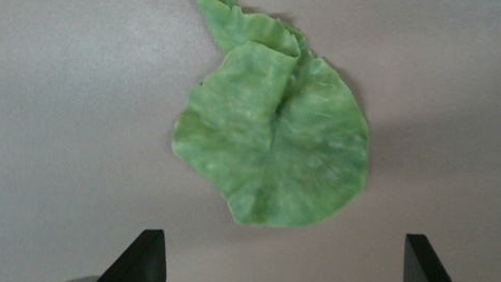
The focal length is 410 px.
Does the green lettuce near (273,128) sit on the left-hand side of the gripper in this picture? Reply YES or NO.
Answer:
YES.
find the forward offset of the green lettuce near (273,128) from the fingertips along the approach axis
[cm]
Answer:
~7.1cm.
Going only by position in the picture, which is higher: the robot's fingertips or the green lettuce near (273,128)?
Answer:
The green lettuce near (273,128).
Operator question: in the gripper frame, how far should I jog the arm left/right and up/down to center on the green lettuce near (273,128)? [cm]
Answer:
Left: 1.1cm / up: 3.9cm.
